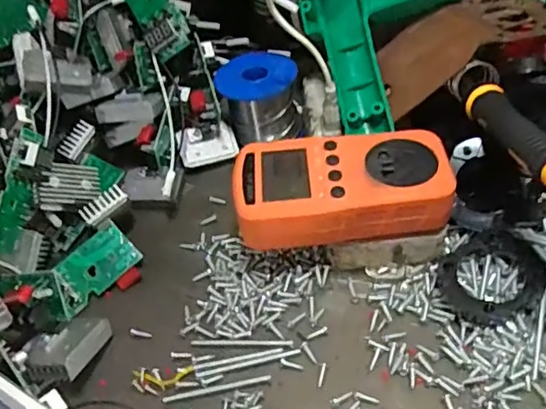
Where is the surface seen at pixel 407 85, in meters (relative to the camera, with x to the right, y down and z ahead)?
(0.094, -0.083, 0.381)

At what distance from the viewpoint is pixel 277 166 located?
1.112 ft

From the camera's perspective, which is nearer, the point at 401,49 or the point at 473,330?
the point at 473,330

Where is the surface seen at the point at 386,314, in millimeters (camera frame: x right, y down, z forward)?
(69, 66, 331)

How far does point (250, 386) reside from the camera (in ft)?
1.014

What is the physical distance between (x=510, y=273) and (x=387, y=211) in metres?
0.088

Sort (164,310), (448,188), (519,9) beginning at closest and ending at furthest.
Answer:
(448,188) → (164,310) → (519,9)

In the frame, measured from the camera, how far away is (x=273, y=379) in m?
0.311

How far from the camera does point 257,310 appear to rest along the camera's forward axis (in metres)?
0.340

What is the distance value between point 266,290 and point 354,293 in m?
0.055

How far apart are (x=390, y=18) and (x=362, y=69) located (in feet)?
0.152

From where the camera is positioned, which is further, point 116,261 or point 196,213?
point 196,213

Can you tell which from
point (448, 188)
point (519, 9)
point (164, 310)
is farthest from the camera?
point (519, 9)

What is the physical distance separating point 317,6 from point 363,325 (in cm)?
24.5

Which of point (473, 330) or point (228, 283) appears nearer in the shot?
point (473, 330)

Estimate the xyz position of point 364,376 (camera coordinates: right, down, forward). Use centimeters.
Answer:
(5.1, 9.7, 30.8)

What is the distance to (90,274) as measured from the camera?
0.359 metres

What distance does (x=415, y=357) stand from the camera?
12.20 inches

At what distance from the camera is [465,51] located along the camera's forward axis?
0.361 metres

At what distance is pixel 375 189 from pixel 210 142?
0.164 m

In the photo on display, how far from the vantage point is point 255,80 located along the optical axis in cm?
42.0

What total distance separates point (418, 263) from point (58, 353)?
0.222 metres

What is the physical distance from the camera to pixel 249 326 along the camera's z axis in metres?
0.333
